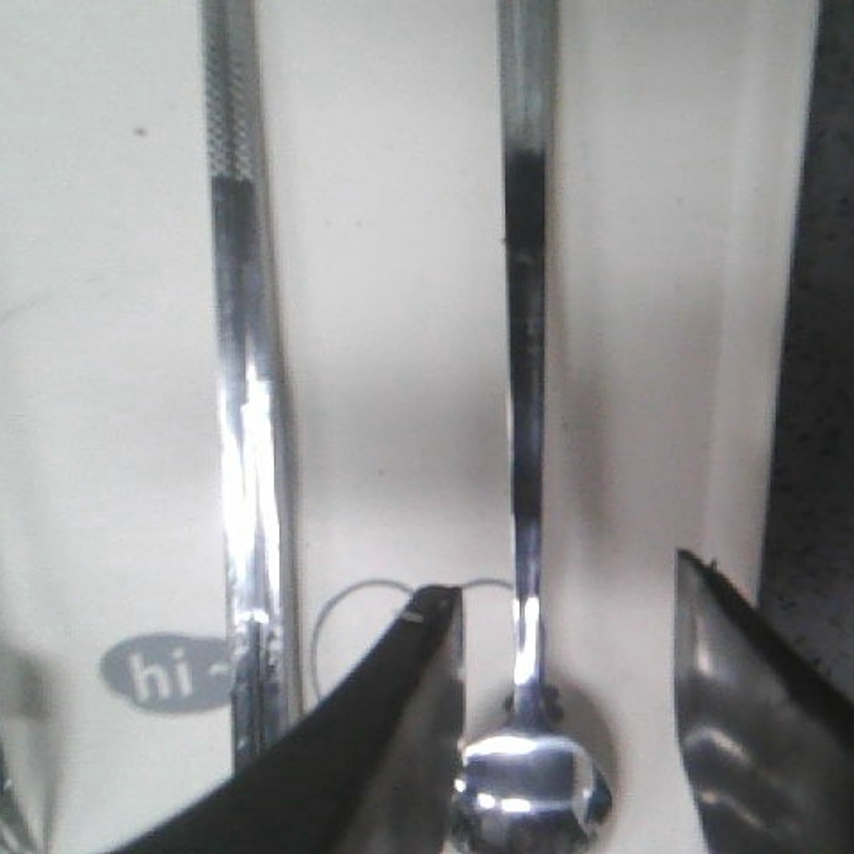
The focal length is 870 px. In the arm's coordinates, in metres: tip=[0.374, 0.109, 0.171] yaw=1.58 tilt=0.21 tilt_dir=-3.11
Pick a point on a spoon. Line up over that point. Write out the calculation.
Spoon: at (531, 790)
Going straight down, the gripper lands at: (579, 522)
Gap right in the image: about -0.012 m
Gap up in the image: about -0.056 m
Image right, in the arm's axes = (cos(yaw), sin(yaw)) = (cos(1.58), sin(1.58)) = (-0.009, 1.000)
Image up, in the arm's axes = (-sin(yaw), cos(yaw)) = (-1.000, -0.009)
Move = gap right * image right + gap up * image up = -0.012 * (-0.009, 1.000) + (-0.056) * (-1.000, -0.009) = (0.056, -0.011) m
New position = tip + move = (0.374, 0.109) + (0.056, -0.011) = (0.430, 0.098) m
Length of the move = sqrt(0.056^2 + (-0.011)^2) = 0.057 m
Lined up before the move (within 0.02 m)? 0.057 >= 0.02, so no
